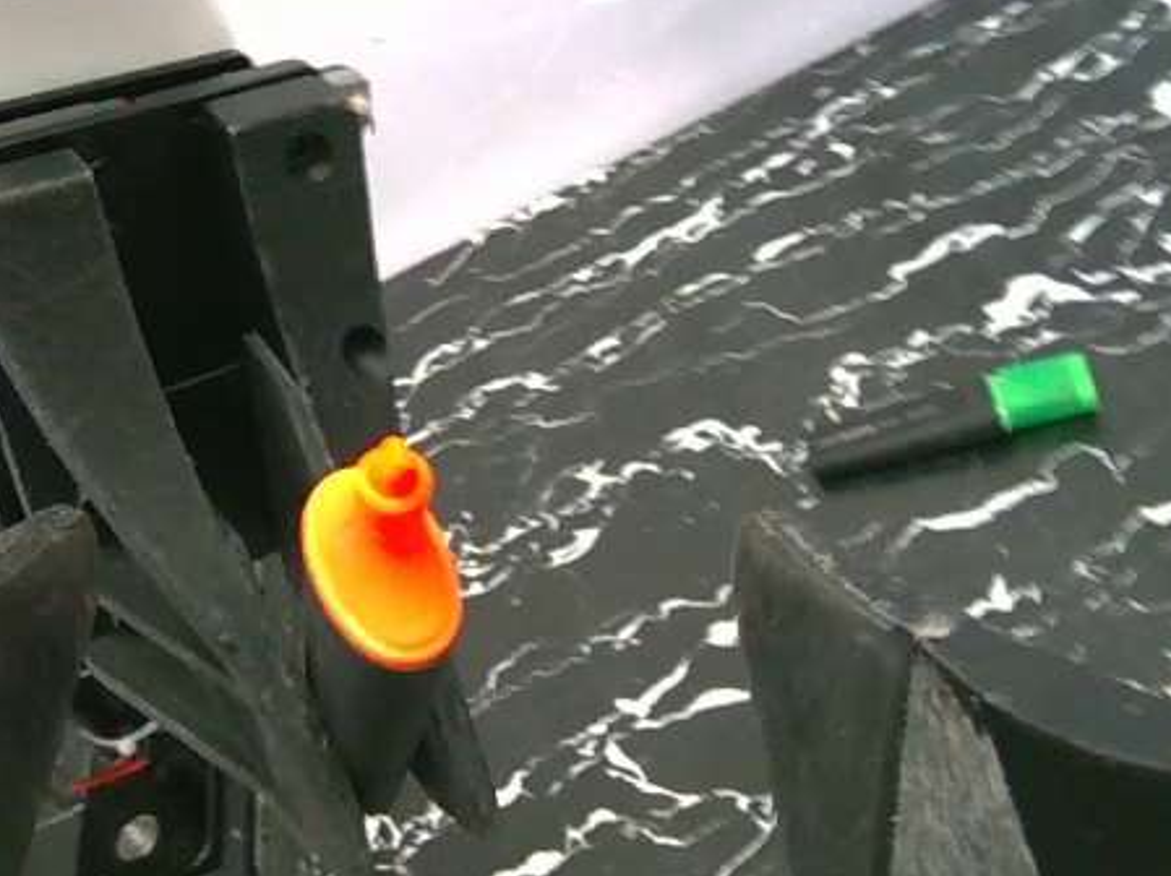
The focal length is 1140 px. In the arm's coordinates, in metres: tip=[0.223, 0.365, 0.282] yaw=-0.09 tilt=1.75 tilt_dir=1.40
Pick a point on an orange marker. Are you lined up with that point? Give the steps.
Orange marker: pixel (374, 540)
Going straight down, the gripper lands: below the image
Offset right in the image ≈ 0.002 m
Offset up in the image ≈ -0.015 m (measured parallel to the ground, though from here the point appears above the landing spot)
Image right, in the arm's axes = (cos(yaw), sin(yaw)) = (cos(-0.09), sin(-0.09)) = (0.996, -0.090)
Image up, in the arm's axes = (-sin(yaw), cos(yaw)) = (0.090, 0.996)
Move = offset right × image right + offset up × image up = 0.002 × (0.996, -0.090) + (-0.015) × (0.090, 0.996) = (0.001, -0.015) m
New position = tip + move = (0.223, 0.365) + (0.001, -0.015) = (0.224, 0.350) m
Length of the move = √(0.001² + (-0.015)²) = 0.015 m
Lined up (within 0.02 m)? 0.015 < 0.02, so yes
